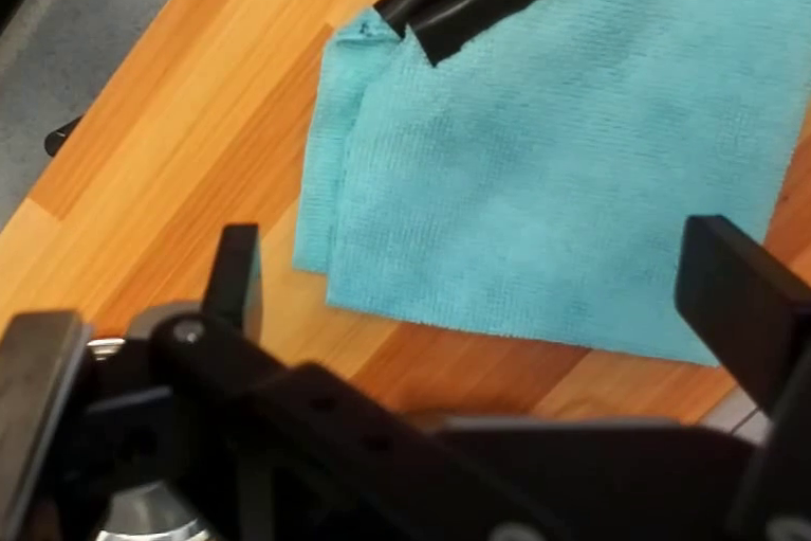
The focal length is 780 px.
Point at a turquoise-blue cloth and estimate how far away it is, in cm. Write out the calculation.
Pixel: (514, 165)
Opposite edges: (320, 72), (792, 149)
Apparent size = sqrt((792 - 320)^2 + (149 - 72)^2) = 478 px
True size ≈ 16.3 cm
Depth = focal length * true size / apparent size = 780 * 16.3 / 478 = 26.6 cm
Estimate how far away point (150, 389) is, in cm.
11.0
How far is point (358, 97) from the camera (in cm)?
27.0
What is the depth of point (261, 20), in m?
0.28
